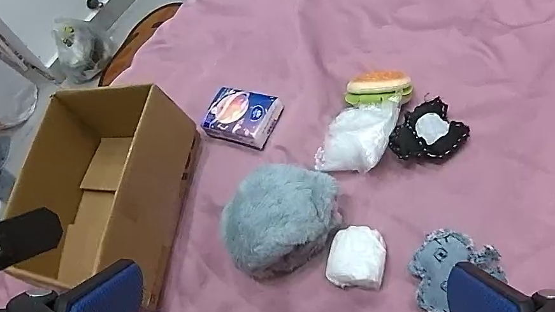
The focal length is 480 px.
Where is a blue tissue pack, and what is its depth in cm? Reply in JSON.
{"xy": [242, 116], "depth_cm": 47.0}
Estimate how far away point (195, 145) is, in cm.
48.4
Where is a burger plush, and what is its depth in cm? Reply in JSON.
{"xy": [379, 86], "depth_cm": 41.9}
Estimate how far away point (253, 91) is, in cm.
51.2
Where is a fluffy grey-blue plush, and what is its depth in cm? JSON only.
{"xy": [278, 218], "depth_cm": 34.5}
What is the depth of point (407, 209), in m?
0.378
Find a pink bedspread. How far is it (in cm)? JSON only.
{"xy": [535, 35], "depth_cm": 42.1}
